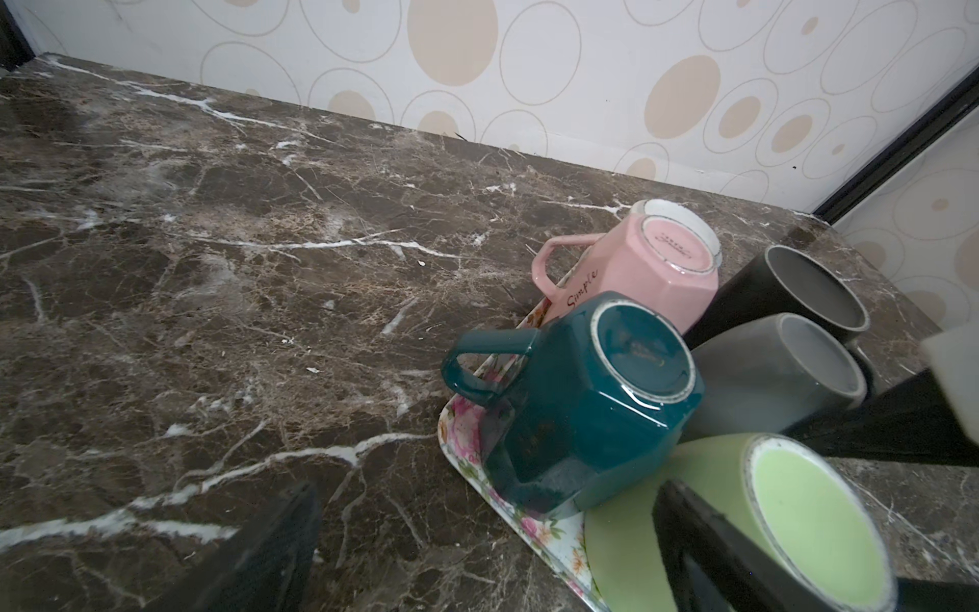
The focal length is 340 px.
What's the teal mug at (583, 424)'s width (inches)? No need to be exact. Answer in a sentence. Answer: From the image, the width of the teal mug at (583, 424) is estimated at 3 in.
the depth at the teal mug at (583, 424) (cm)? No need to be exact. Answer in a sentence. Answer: From where the picture was taken, the teal mug at (583, 424) is about 14 cm away.
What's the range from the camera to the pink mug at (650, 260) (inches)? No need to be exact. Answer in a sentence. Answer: From the lens, the pink mug at (650, 260) is about 7 in away.
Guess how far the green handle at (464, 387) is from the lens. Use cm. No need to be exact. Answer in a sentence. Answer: The green handle at (464, 387) has a depth from the camera of 19 cm.
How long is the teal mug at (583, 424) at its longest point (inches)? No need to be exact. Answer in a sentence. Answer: The estimated length of the teal mug at (583, 424) is 5 in.
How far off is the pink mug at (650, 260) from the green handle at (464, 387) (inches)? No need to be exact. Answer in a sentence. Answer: The distance separating the green handle at (464, 387) and the pink mug at (650, 260) is roughly 5 in.
